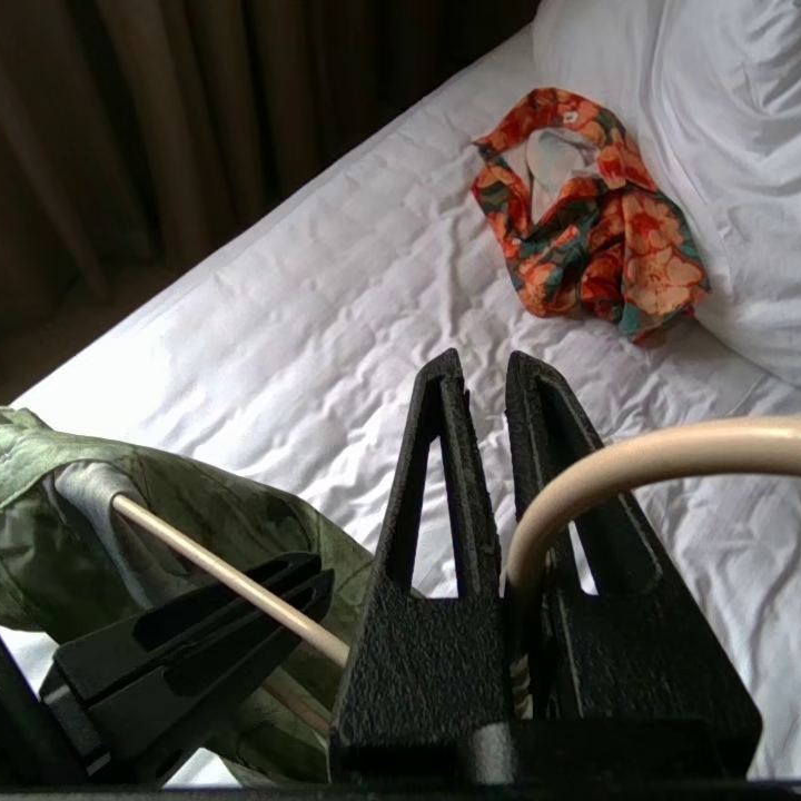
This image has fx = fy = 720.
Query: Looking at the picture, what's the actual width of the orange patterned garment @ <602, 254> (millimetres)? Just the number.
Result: 224
